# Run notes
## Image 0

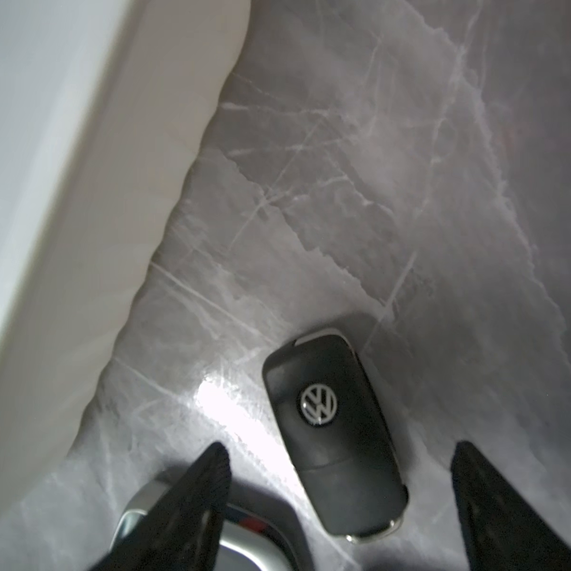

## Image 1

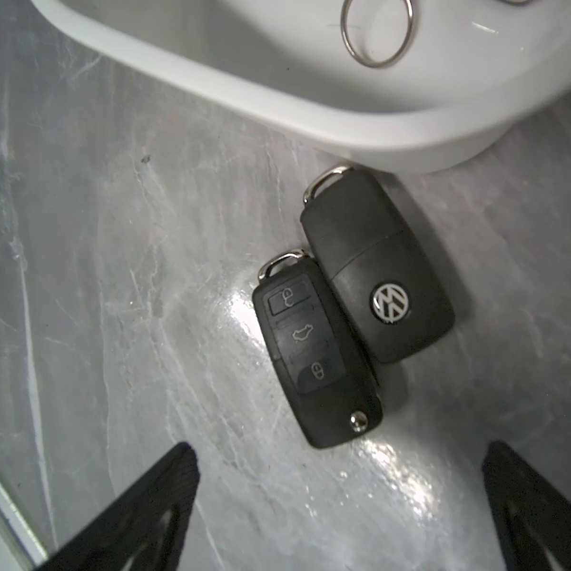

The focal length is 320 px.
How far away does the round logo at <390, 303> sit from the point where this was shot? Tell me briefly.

10.7cm.

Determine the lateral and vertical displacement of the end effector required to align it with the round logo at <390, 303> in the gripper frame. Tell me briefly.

2.1cm right and 3.3cm up.

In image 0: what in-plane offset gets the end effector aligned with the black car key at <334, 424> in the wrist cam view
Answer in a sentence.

Go 0.2cm right and 0.3cm up.

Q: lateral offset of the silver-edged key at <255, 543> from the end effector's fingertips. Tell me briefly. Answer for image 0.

About 2.7cm left, I think.

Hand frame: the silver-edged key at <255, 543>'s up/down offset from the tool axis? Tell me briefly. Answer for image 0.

Target offset 4.5cm down.

